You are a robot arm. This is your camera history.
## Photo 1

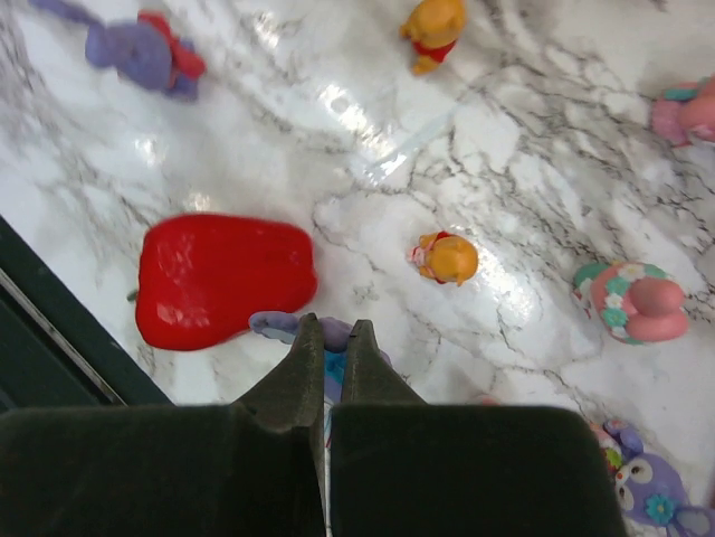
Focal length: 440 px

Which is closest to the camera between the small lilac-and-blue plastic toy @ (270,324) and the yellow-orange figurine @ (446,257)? the small lilac-and-blue plastic toy
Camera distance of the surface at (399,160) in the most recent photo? roughly 0.260m
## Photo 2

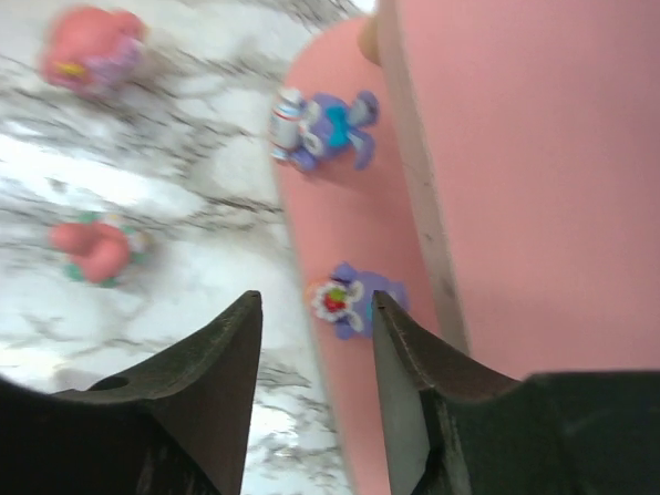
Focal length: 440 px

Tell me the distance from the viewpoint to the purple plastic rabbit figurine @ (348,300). roughly 0.254m
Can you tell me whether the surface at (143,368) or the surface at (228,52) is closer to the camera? the surface at (143,368)
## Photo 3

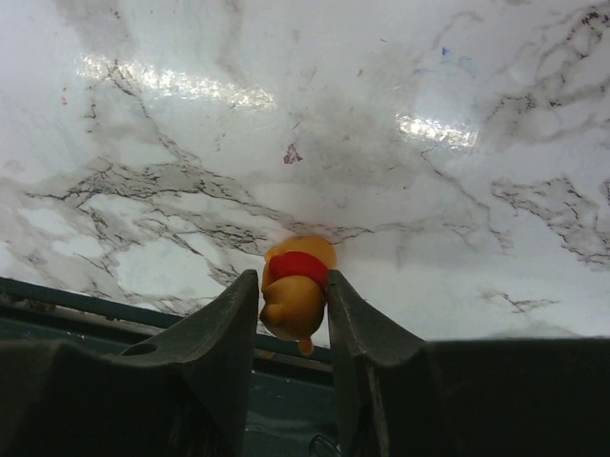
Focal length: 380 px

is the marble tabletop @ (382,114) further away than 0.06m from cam yep
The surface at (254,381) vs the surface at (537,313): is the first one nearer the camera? nope
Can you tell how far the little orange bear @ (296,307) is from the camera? roughly 0.128m
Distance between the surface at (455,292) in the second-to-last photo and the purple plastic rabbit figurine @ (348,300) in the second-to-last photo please roughly 0.133m
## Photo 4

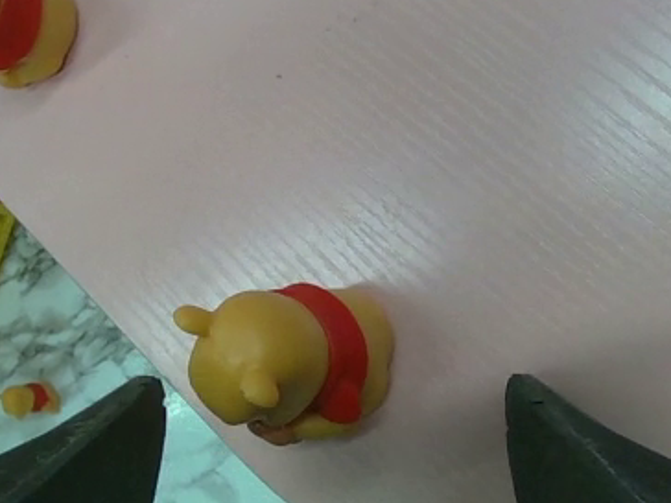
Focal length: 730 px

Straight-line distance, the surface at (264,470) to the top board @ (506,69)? roughly 0.106m
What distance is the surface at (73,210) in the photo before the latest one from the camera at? roughly 0.175m
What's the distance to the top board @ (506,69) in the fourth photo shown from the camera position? roughly 0.153m
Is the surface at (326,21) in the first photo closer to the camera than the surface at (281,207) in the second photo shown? yep
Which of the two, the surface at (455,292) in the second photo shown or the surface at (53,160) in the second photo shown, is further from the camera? the surface at (53,160) in the second photo shown
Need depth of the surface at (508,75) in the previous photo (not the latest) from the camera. roughly 0.125m
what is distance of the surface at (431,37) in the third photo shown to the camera roughly 0.121m
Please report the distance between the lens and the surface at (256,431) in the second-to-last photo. roughly 0.264m
